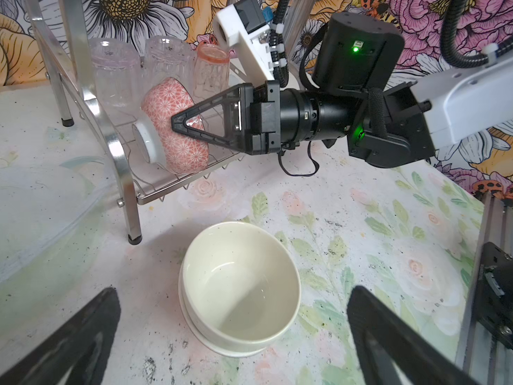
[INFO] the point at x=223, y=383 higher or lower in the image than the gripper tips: Lower.
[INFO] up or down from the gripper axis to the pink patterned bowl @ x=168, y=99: Up.
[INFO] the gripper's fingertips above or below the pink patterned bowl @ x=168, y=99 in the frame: Below.
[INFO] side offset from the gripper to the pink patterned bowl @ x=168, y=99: 7 centimeters to the left.
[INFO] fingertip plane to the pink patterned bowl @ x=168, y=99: 20 centimeters.
